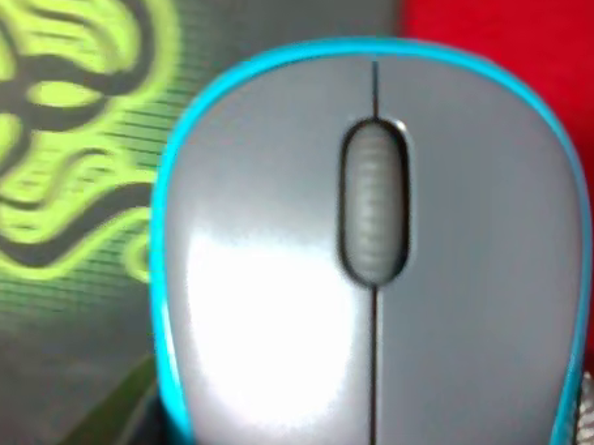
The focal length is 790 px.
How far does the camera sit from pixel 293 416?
100 millimetres

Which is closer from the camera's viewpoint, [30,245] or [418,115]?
[418,115]

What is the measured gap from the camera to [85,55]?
21.4 centimetres

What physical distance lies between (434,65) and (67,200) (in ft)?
0.49

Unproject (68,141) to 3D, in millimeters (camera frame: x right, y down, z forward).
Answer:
(-62, -22, 222)

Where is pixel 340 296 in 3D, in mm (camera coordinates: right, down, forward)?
(5, 9, 100)

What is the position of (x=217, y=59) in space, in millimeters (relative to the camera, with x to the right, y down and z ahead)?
(-21, -42, 208)

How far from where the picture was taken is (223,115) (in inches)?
4.05

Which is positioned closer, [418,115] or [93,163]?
[418,115]

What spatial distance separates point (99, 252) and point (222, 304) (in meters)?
0.14

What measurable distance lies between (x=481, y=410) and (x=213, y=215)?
0.04 meters

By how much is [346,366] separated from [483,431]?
0.062 ft

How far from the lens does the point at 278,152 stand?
0.332ft

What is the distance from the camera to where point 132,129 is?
0.713 ft

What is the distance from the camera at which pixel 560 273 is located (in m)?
0.10

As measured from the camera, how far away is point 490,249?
0.10 metres

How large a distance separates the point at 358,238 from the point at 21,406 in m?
0.18

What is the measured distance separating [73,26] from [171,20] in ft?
0.09

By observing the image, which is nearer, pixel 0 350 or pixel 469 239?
pixel 469 239

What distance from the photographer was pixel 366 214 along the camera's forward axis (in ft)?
0.33

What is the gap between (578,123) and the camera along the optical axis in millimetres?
194
